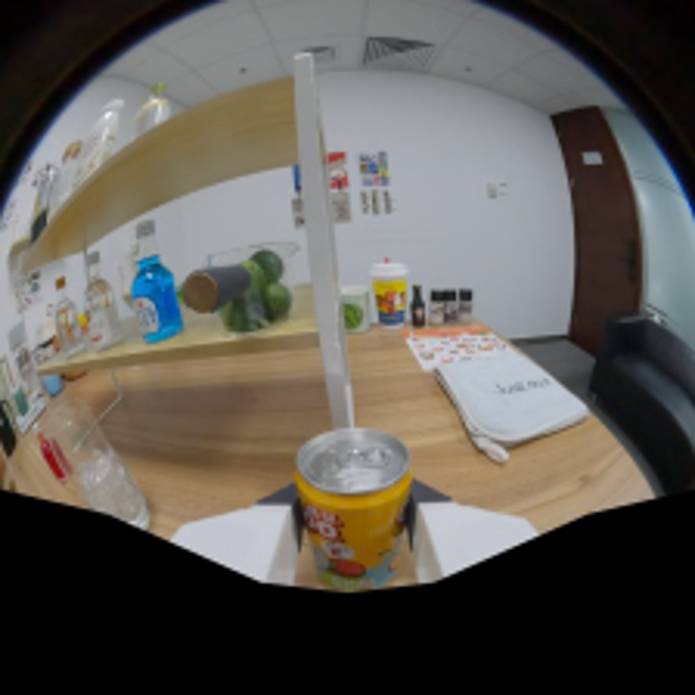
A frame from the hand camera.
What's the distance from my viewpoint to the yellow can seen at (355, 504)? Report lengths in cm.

8.3

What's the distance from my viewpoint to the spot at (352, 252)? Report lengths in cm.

186.1

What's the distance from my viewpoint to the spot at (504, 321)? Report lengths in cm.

208.2

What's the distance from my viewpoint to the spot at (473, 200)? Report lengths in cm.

169.9

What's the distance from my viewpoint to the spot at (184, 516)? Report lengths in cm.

18.9

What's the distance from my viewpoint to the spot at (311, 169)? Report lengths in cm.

11.8

